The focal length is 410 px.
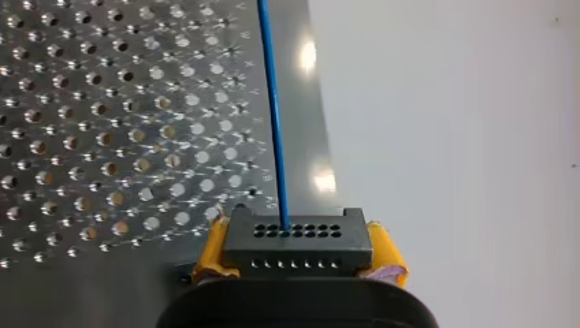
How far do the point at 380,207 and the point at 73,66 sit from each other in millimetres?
239

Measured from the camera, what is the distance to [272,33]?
0.294 m

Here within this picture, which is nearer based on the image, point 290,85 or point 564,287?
point 290,85

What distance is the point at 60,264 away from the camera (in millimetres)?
267

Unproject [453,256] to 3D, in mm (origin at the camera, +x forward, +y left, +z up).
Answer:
(339, -133, -66)

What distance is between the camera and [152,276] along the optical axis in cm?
27.8

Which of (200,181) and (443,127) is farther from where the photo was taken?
(443,127)

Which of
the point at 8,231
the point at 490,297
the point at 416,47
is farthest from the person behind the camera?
the point at 490,297

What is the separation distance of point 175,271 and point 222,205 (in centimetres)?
5.4

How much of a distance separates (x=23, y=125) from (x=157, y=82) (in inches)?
3.42

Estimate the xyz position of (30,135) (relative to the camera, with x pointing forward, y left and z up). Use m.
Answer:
(0.263, 0.166, 0.025)

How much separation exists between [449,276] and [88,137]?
292 millimetres

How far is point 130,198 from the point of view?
0.275 meters

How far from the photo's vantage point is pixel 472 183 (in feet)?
1.111

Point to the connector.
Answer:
(297,246)

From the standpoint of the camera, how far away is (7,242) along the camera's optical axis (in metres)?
0.261

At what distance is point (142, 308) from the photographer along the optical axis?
10.91 inches

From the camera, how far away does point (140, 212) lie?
0.277 metres
